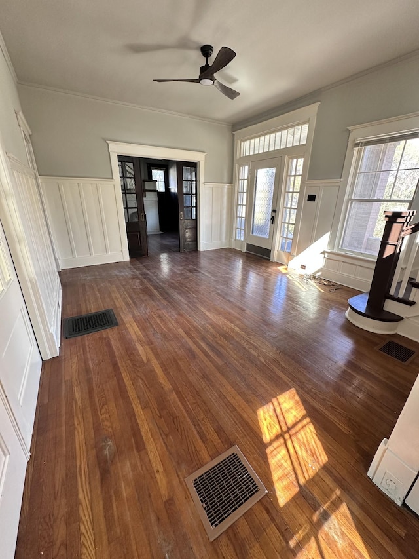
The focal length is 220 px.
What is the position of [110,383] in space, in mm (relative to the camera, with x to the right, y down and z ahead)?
(-820, 855, 1843)

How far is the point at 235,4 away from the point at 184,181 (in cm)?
360

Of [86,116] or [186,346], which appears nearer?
[186,346]

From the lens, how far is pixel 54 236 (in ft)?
14.3

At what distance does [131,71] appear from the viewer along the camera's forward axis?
326 cm

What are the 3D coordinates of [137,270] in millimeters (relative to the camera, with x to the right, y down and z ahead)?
(-1483, -188, 4570)

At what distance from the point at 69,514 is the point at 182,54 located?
14.5 feet

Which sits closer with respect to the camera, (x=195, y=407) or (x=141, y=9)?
(x=195, y=407)

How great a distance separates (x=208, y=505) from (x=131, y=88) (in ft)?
17.4

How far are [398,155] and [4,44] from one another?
514 centimetres

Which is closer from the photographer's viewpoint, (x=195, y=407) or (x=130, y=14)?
(x=195, y=407)

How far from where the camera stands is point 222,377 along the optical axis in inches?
75.5

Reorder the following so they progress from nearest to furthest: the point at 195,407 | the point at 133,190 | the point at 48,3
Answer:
1. the point at 195,407
2. the point at 48,3
3. the point at 133,190

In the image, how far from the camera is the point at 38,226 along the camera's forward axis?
9.03 feet

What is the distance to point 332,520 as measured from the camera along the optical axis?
42.0 inches

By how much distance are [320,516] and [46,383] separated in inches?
80.9

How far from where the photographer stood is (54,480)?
1.21 meters

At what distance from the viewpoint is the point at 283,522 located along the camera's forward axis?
3.48 feet

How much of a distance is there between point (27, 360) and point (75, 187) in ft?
12.6

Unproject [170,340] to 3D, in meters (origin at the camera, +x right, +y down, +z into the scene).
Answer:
(-0.42, 0.65, 2.38)

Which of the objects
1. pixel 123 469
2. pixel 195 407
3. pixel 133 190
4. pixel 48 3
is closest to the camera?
pixel 123 469

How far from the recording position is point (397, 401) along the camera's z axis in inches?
66.7

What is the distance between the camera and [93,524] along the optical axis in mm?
1045
